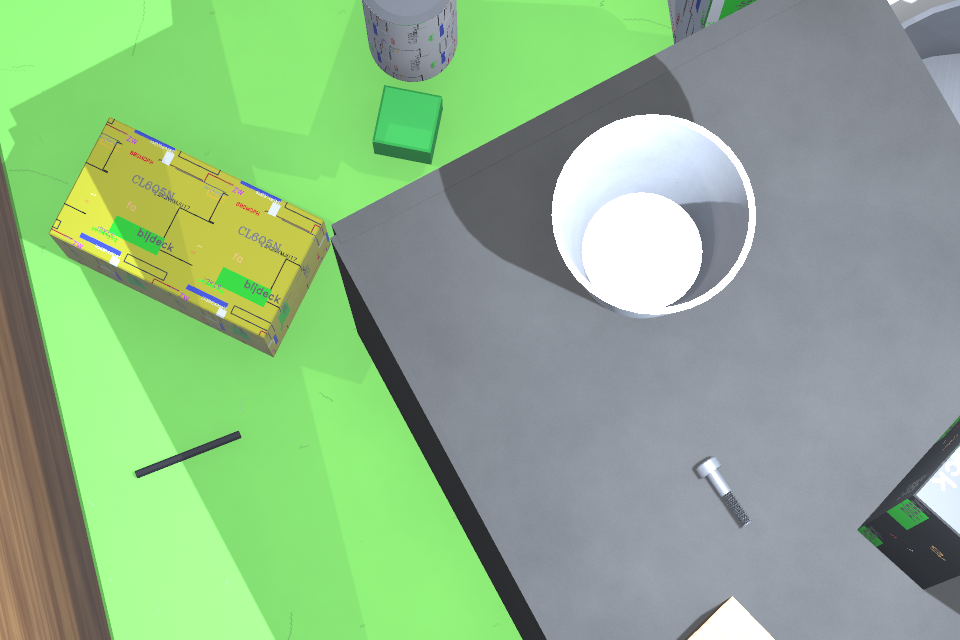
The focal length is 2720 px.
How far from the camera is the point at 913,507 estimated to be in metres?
1.133

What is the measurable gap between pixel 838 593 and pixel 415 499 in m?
0.366

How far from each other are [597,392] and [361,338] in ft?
1.025

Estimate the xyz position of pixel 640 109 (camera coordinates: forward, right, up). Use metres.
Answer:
(1.313, 0.078, 0.102)

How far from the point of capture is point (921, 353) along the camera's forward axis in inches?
50.92

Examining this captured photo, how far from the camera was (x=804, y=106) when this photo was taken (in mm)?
1313

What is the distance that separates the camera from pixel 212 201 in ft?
5.013

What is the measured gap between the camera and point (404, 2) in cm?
148.6

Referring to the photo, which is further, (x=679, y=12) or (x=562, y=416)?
(x=679, y=12)

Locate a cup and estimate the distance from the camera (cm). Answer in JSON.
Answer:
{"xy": [653, 215], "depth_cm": 130.0}

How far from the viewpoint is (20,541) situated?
1.464 meters

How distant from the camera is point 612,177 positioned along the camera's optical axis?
127.2cm

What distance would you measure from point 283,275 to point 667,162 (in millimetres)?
331

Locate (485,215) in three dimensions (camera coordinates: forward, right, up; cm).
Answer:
(130.4, 0.3, 5.0)

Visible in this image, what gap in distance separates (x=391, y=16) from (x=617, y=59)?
186 mm

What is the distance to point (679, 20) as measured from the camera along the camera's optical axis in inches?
61.92

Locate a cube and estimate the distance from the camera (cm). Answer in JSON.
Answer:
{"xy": [407, 124], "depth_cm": 157.7}

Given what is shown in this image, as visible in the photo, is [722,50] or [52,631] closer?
[722,50]

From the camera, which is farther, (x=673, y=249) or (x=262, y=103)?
(x=262, y=103)
